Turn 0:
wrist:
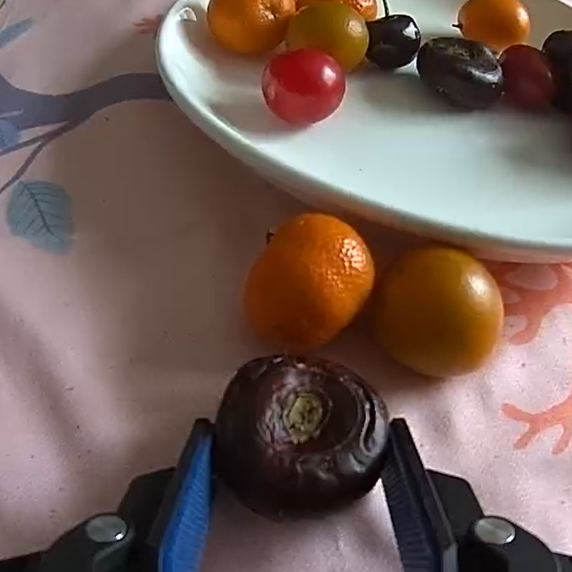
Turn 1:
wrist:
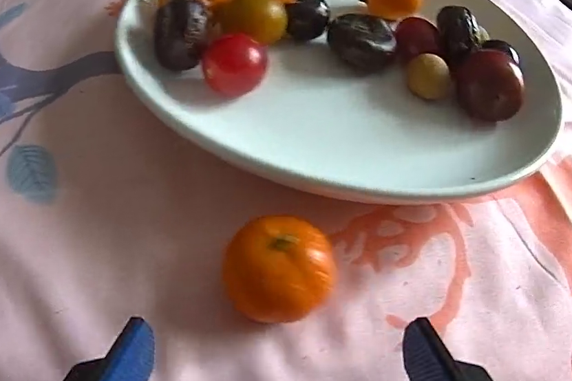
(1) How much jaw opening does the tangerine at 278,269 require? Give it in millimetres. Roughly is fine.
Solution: The real width of the tangerine at 278,269 is roughly 38 millimetres.
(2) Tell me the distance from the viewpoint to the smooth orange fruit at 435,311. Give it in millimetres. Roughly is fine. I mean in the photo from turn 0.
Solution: The smooth orange fruit at 435,311 lies at roughly 128 millimetres from the camera.
